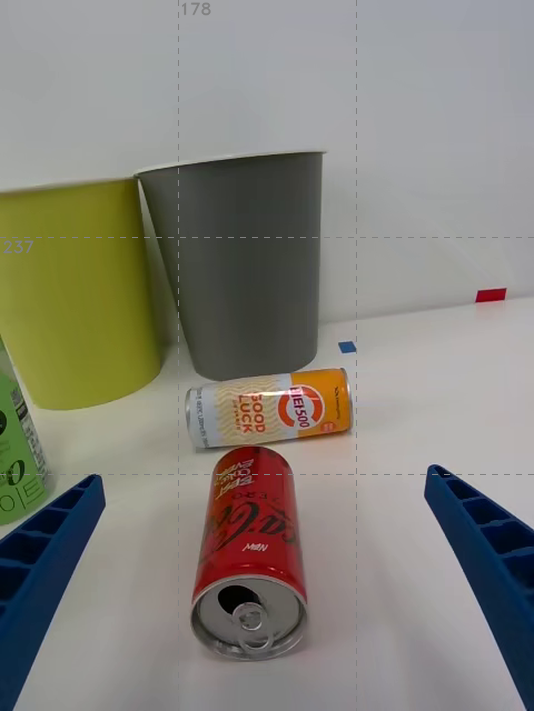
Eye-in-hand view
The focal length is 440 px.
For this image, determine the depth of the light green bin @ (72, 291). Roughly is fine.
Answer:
roughly 0.43 meters
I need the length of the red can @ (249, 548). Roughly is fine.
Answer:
roughly 0.11 meters
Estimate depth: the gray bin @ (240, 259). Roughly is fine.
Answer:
roughly 0.43 meters
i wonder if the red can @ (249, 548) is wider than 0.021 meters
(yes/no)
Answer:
yes
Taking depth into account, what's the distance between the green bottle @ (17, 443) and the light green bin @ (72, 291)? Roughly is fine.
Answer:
roughly 0.18 meters
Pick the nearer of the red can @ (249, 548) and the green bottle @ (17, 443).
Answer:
the red can
